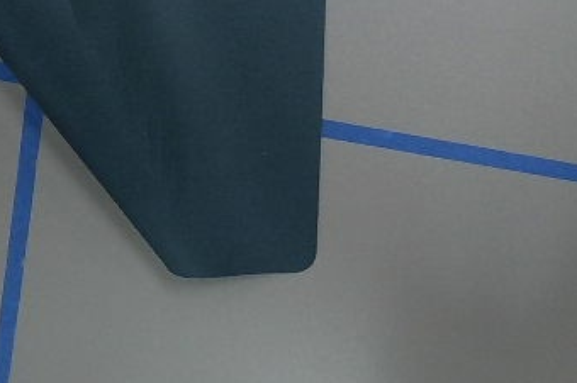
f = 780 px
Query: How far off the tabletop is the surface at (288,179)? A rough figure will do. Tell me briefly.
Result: Its height is 0cm.
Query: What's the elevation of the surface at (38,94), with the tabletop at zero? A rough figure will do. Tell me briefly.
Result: Its height is 2cm.
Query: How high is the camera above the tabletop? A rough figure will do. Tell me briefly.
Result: The camera is at 43cm.
